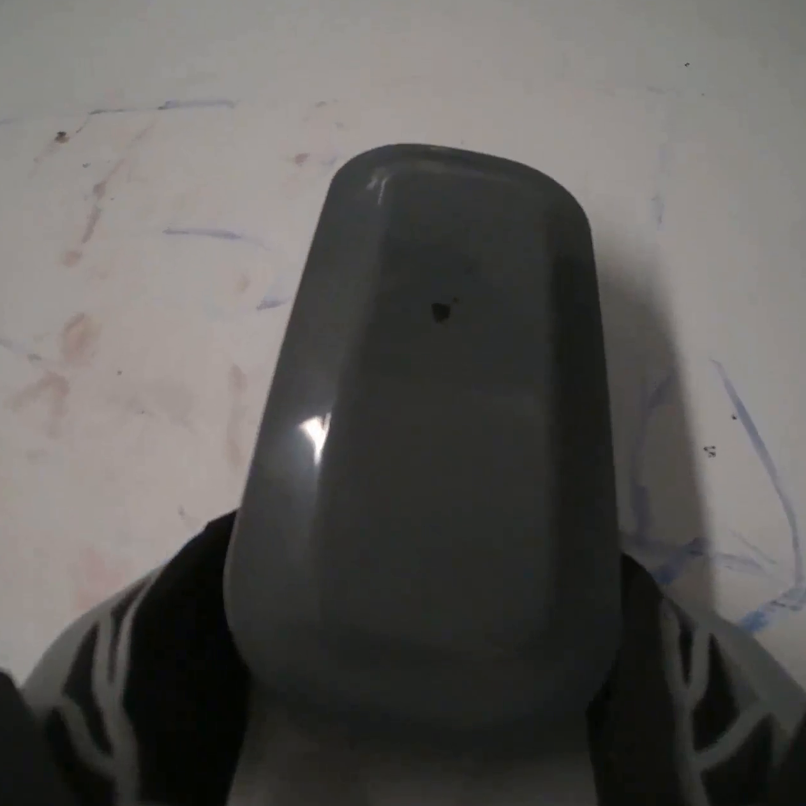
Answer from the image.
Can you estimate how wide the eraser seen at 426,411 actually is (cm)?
5.9
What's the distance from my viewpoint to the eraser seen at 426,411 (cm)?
9.9
